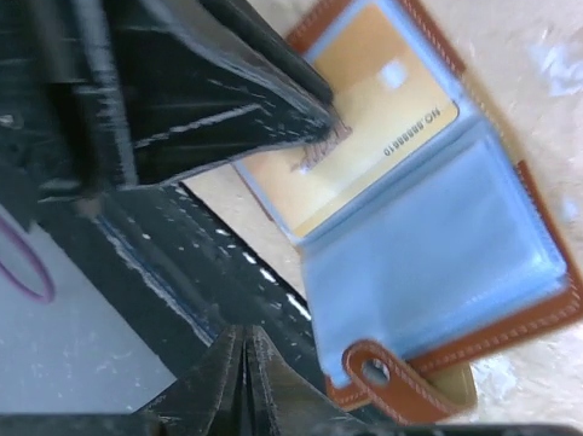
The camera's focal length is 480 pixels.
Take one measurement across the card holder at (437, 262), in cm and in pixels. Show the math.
True size ≈ 9.7 cm
Edges: (297, 245), (515, 142)
Apparent size = √((515 − 297)² + (245 − 142)²) = 241 px
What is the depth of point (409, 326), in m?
0.17
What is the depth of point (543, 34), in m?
0.15
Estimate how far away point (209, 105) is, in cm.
15.3
